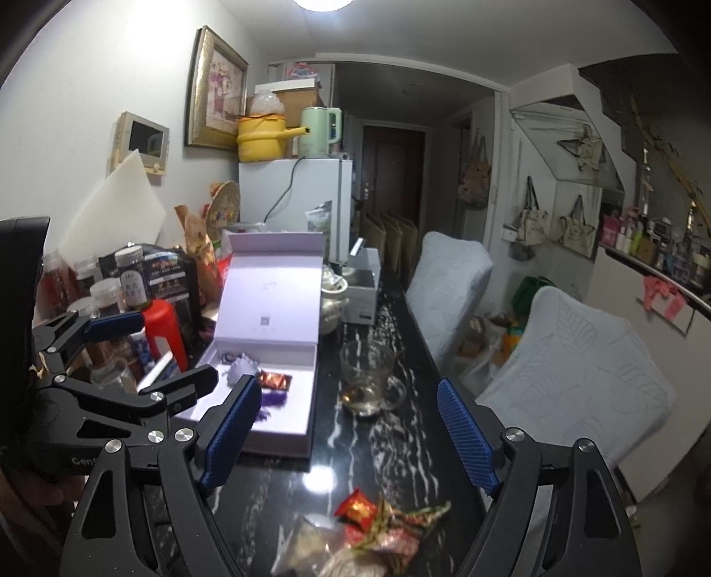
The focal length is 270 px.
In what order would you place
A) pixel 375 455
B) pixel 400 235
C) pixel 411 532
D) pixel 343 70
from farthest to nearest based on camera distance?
pixel 343 70, pixel 400 235, pixel 375 455, pixel 411 532

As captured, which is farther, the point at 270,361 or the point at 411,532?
the point at 270,361

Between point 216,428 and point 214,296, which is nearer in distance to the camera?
point 216,428

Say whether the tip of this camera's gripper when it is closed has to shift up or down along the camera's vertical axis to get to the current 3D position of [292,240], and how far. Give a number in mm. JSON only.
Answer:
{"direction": "up", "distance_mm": 177}

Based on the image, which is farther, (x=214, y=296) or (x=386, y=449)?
(x=214, y=296)

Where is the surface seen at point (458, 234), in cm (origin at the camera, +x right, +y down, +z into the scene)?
(115.5, -73.0, 268.5)

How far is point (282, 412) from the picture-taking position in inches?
17.01

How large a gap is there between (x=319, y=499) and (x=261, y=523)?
8.6cm

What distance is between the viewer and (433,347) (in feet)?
2.63

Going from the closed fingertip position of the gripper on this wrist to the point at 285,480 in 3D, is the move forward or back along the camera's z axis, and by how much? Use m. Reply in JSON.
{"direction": "forward", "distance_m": 0.189}

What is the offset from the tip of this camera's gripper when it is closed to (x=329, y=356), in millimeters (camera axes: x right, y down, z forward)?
(-46, 81, 467)

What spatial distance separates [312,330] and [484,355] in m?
1.48

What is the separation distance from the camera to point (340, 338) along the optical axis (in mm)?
665

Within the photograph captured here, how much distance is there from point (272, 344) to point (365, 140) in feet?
12.47

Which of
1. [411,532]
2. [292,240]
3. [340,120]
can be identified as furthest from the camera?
[340,120]

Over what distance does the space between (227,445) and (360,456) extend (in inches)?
13.60

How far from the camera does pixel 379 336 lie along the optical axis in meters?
0.68

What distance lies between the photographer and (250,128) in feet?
3.06

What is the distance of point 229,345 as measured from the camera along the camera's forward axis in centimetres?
52.8

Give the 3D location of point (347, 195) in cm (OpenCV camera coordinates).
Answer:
(-1.2, -46.6, 112.5)

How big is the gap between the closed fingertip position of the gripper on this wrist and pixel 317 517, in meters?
0.28

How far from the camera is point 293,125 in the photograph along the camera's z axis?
3.587 ft

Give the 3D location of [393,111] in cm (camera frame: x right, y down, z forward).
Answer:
(52.9, -236.0, 274.2)

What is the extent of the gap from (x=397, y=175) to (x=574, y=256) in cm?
275.2

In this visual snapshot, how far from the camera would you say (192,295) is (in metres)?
0.54

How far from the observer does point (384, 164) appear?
3594 mm

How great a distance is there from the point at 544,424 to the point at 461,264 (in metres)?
0.55
